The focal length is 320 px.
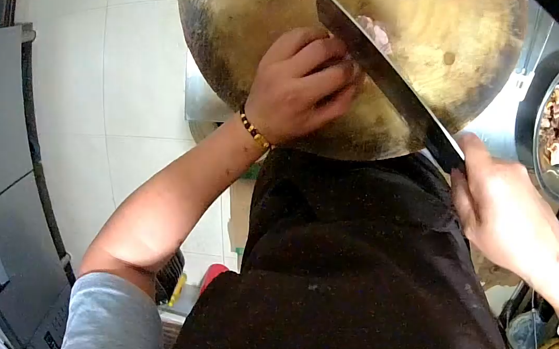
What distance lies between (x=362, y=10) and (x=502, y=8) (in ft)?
0.57

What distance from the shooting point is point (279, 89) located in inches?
11.20

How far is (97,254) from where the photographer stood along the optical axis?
0.27 meters

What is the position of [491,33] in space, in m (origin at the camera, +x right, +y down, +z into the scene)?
(0.241, -0.177, 0.293)

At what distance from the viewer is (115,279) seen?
250 mm

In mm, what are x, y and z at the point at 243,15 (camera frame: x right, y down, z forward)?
(-45, -175, 322)

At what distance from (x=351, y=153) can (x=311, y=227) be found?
0.12 meters

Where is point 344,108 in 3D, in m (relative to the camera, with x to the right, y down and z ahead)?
(0.062, -0.066, 0.305)

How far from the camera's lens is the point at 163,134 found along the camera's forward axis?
1.49 meters

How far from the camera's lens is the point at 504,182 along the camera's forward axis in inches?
7.06

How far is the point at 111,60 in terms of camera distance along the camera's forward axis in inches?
48.29

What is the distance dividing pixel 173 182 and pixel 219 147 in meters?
0.06

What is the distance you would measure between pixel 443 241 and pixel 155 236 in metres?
0.27

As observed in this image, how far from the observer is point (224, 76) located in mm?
350

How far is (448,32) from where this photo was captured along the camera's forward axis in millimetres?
304

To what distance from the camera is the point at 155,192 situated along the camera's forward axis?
0.30 meters
